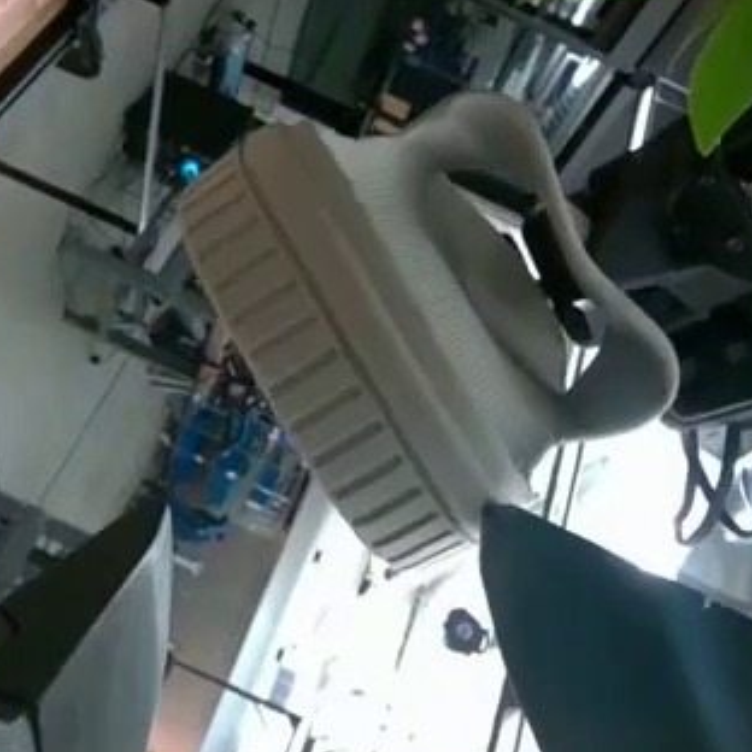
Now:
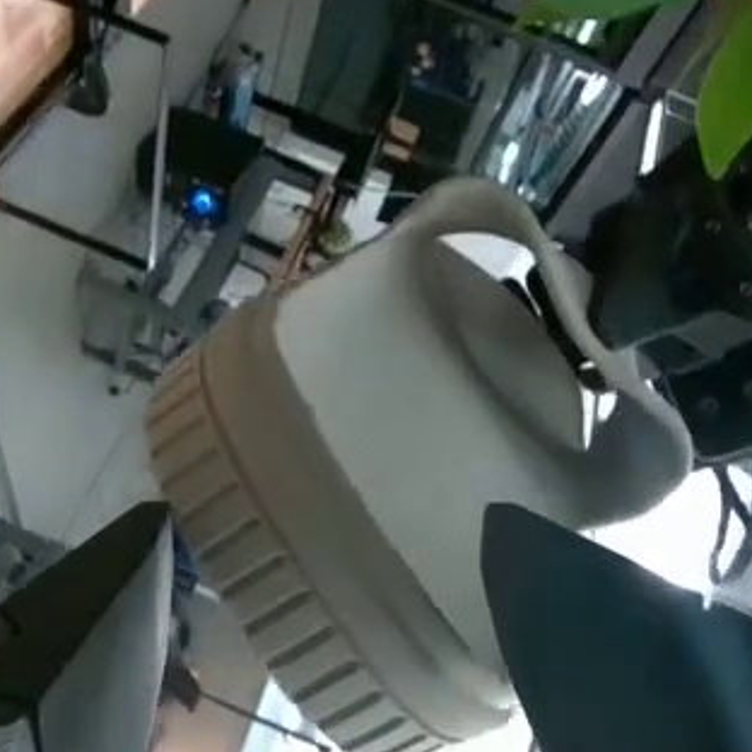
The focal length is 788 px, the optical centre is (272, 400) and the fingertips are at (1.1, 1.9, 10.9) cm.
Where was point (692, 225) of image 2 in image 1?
[687, 181]
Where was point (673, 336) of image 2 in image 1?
[663, 288]
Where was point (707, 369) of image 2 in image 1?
[690, 329]
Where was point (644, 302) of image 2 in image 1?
[637, 250]
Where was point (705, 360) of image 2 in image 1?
[690, 318]
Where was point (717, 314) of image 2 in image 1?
[705, 268]
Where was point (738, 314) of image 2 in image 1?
[726, 270]
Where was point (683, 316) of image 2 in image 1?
[674, 265]
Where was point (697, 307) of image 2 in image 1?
[687, 259]
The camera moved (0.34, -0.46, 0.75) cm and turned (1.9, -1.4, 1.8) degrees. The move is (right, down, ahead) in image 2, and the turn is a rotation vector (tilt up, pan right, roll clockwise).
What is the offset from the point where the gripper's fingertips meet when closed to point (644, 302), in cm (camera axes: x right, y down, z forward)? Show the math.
Same point in image 1: (637, 250)
Lens distortion: too large to triangulate
Estimated depth ≈ 25.7 cm
Right of the camera ≈ 12.3 cm
Down from the camera ≈ -3.2 cm
From the fingertips = (right, down, depth) − fingertips = (12.3, -3.2, 25.7) − (1.1, 1.9, 10.9) = (11.2, -5.1, 14.8) cm
Between the fingers? no
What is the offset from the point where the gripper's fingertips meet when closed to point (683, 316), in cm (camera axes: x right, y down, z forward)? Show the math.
Same point in image 1: (674, 265)
Lens distortion: too large to triangulate
Estimated depth ≈ 26.5 cm
Right of the camera ≈ 14.0 cm
Down from the camera ≈ -2.8 cm
From the fingertips = (right, down, depth) − fingertips = (14.0, -2.8, 26.5) − (1.1, 1.9, 10.9) = (12.9, -4.7, 15.6) cm
Between the fingers? no
